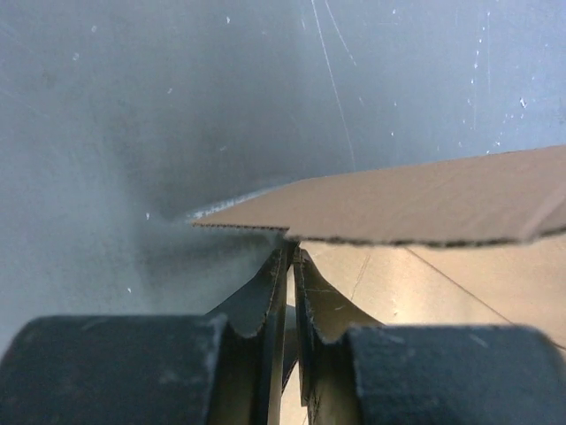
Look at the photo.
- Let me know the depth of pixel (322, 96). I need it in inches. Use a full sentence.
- From the viewpoint of this photo, pixel (322, 96) is 6.5 inches away.
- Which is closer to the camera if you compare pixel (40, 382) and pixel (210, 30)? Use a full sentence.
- Of pixel (40, 382) and pixel (210, 30), the shallower in depth is pixel (40, 382).
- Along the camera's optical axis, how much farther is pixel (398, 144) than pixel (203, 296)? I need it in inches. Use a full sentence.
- Pixel (398, 144) sits deeper in the scene than pixel (203, 296), by 2.3 inches.
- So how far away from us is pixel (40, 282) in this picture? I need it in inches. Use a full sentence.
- The depth of pixel (40, 282) is 4.3 inches.
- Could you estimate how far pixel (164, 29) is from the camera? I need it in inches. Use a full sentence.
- Pixel (164, 29) appears at a camera distance of 4.7 inches.
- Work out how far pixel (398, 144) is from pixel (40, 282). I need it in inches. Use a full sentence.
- The distance separating pixel (398, 144) and pixel (40, 282) is roughly 7.1 inches.
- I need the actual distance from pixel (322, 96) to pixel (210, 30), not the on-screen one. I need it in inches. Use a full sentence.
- A string stretched from pixel (322, 96) to pixel (210, 30) would measure 2.3 inches.
